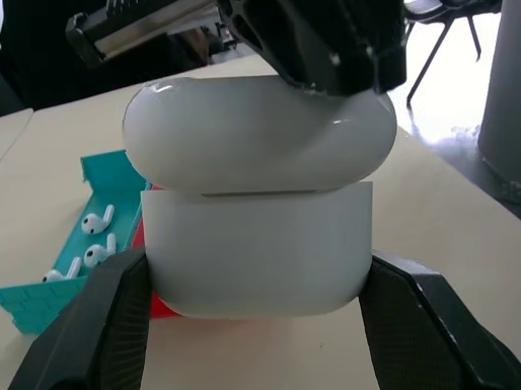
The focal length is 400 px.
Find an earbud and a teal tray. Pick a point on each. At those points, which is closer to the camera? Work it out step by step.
Earbud: at (92, 223), depth ≈ 36.1 cm
Teal tray: at (33, 304), depth ≈ 25.5 cm
Depths: 25.5 < 36.1
Closer to the camera: teal tray
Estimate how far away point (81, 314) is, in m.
0.07
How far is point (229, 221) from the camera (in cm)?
8.3
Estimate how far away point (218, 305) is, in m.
0.09
